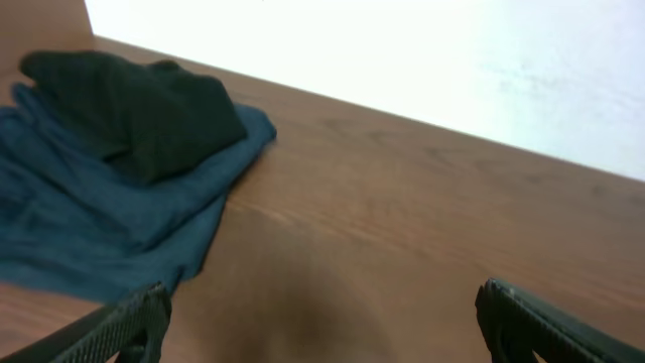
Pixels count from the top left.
forward reach from fingertips to the blue cloth at 82,218 = 0.197m
forward reach from fingertips to the black garment at 141,101 = 0.275m
gripper lateral delta to the black garment at 141,101 = left by 0.194m
the blue cloth at 82,218 left or right of hand = left
